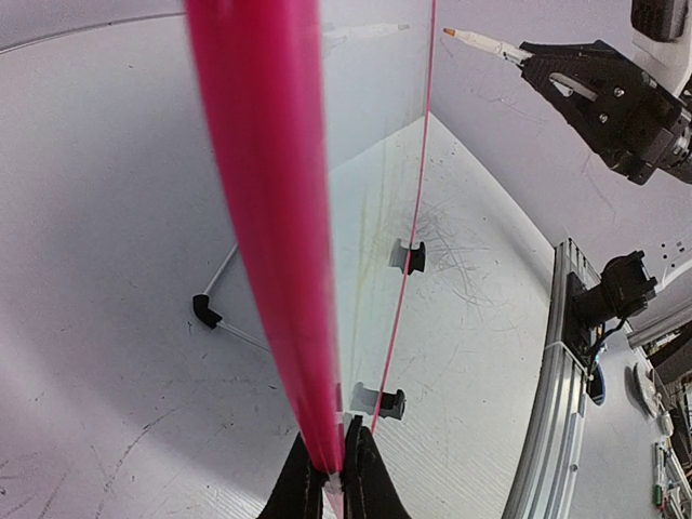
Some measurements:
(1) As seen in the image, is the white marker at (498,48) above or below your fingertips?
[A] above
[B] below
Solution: [A]
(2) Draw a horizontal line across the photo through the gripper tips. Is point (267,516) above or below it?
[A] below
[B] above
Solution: [A]
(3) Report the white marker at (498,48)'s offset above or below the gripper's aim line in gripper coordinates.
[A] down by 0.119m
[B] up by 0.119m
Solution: [B]
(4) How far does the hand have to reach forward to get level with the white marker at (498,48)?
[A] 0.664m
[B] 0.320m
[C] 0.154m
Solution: [C]
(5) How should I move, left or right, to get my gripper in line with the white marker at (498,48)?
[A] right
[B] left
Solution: [A]
